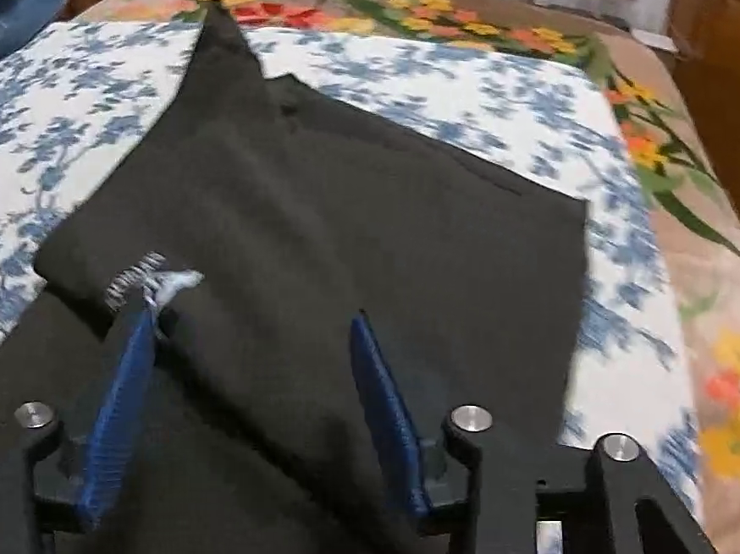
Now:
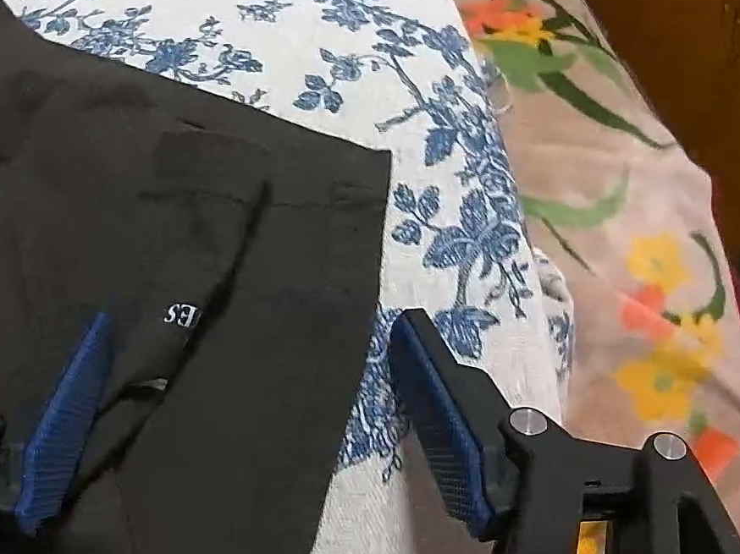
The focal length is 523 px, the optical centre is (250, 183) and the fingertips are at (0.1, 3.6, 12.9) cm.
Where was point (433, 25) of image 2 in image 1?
[603, 134]
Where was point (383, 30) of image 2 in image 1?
[574, 134]
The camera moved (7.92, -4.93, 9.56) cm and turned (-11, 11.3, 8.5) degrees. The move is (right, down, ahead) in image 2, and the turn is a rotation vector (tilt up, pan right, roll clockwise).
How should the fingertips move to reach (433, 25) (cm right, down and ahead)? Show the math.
Match in image 1: (603, 134)
Lens distortion: too large to triangulate
Depth ≈ 20.5 cm
Right of the camera ≈ 7.8 cm
Down from the camera ≈ -6.7 cm
From the fingertips = (right, down, depth) - fingertips = (7.8, -6.7, 20.5) - (0.1, 3.6, 12.9) = (7.7, -10.3, 7.6) cm
Would closing now pinch that exact spot? no
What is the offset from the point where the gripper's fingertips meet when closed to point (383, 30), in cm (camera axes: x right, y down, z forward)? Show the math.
Match in image 1: (574, 134)
Lens distortion: too large to triangulate
Depth ≈ 20.3 cm
Right of the camera ≈ 5.5 cm
Down from the camera ≈ -6.3 cm
From the fingertips = (right, down, depth) - fingertips = (5.5, -6.3, 20.3) - (0.1, 3.6, 12.9) = (5.4, -9.9, 7.4) cm
Would closing now pinch that exact spot? no
